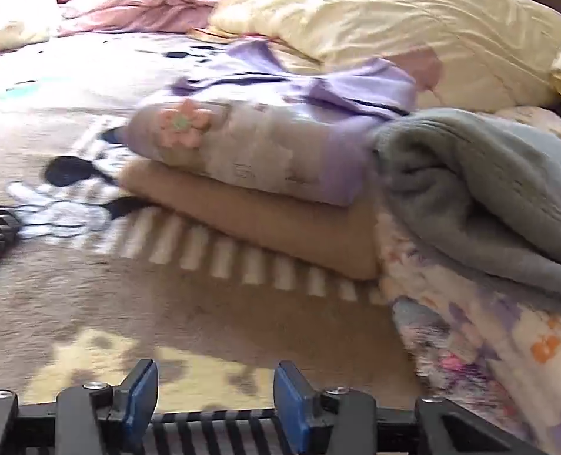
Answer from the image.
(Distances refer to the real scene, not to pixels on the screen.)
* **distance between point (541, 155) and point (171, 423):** 9 inches
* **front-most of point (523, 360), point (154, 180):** Point (523, 360)
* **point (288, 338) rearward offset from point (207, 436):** 3 inches
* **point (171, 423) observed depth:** 7 inches
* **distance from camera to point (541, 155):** 8 inches
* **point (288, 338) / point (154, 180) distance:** 7 inches
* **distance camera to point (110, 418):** 3 inches
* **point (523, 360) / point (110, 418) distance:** 8 inches
